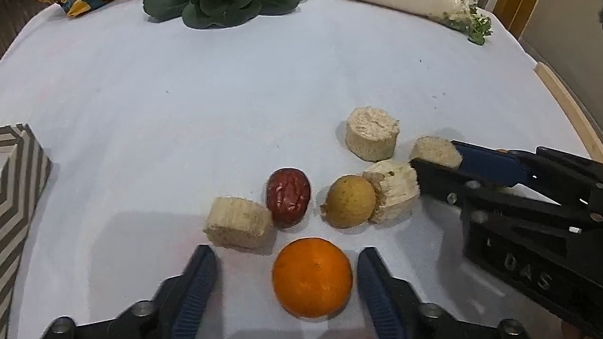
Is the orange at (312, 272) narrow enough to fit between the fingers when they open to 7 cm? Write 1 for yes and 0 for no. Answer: 1
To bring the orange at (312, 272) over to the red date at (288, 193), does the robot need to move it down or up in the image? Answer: Up.
